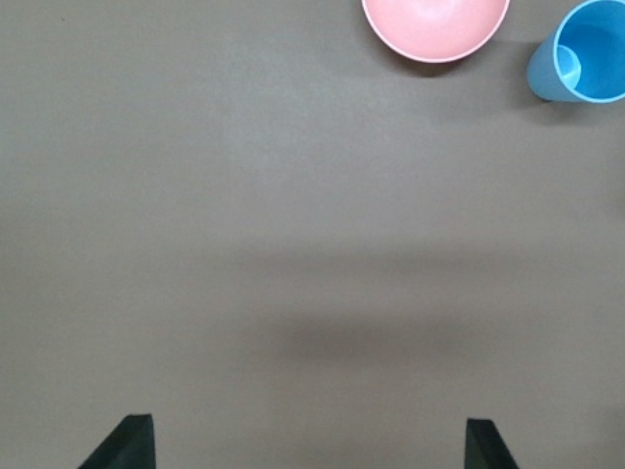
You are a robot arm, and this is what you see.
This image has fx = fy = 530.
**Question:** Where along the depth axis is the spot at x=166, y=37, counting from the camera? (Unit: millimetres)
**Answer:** 535 mm

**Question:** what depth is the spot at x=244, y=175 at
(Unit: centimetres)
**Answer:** 54.7 cm

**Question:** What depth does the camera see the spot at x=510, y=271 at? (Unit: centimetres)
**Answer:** 54.2 cm

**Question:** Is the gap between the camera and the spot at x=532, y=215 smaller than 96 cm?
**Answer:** yes

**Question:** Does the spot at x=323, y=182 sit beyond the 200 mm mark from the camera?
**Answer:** yes

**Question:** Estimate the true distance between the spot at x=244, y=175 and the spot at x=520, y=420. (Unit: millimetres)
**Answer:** 398 mm

